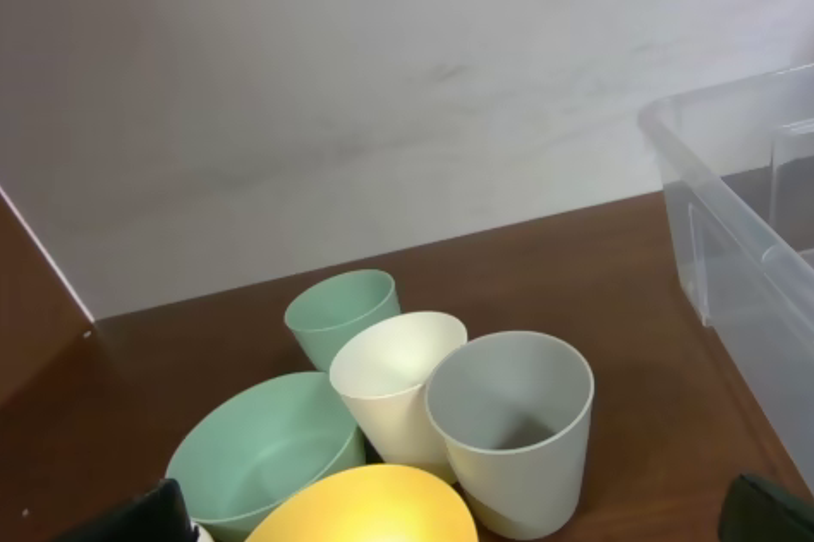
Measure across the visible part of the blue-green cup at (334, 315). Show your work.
True span ≈ 7.7 cm
Edges: (299, 344), (386, 274)
Span in pixels = √((386 − 299)² + (344 − 274)²) = 112 px
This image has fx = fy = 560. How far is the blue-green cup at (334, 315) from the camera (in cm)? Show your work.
Depth = focal length × true span ÷ span in pixels = 560 × 7.7 ÷ 112 = 38.5 cm
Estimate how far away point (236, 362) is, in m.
0.52
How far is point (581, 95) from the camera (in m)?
0.55
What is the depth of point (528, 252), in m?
0.55
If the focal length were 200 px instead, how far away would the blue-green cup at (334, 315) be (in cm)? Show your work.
Depth = focal length × true span ÷ span in pixels = 200 × 7.7 ÷ 112 = 13.8 cm
